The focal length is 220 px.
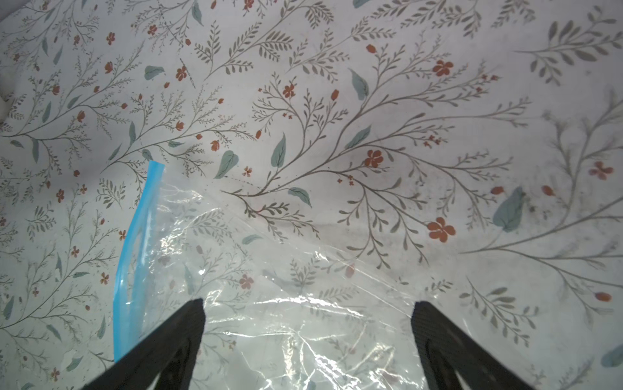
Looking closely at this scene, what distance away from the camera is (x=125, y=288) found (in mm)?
252

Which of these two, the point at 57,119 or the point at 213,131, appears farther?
the point at 57,119

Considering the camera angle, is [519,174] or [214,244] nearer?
[519,174]

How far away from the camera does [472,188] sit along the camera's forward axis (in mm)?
171

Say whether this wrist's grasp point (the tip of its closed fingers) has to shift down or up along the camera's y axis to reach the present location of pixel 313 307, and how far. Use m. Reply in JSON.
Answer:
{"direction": "down", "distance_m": 0.049}

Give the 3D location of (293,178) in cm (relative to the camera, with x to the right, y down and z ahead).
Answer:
(-1.6, -1.0, 21.1)

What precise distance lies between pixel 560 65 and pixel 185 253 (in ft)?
1.196

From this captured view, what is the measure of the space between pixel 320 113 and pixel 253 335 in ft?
0.684

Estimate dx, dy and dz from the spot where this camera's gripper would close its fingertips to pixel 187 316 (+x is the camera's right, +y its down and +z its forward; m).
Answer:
(-0.046, -0.005, -0.010)

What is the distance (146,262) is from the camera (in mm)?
248

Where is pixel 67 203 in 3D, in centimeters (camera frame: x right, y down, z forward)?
(-32.5, 1.8, 29.1)

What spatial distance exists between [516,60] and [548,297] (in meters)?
0.167

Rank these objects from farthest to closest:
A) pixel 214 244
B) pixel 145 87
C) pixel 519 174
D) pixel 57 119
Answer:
pixel 57 119 → pixel 145 87 → pixel 214 244 → pixel 519 174

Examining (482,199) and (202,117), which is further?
(202,117)

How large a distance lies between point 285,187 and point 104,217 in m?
0.243

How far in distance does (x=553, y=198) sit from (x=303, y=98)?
0.212 meters

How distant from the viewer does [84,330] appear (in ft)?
0.863

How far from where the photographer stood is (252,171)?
0.731 feet

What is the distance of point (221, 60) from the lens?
24.5 centimetres

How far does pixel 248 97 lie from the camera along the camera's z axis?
0.232m

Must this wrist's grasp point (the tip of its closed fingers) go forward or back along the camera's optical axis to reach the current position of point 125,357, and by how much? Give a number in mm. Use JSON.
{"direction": "back", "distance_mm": 29}

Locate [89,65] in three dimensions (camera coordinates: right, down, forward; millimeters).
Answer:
(-309, -163, 304)

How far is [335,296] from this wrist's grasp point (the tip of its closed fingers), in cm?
10.6

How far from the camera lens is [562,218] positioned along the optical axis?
155 millimetres

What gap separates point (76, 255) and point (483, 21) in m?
0.499

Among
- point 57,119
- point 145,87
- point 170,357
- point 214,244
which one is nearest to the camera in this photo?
point 170,357

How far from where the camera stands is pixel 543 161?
0.160 meters
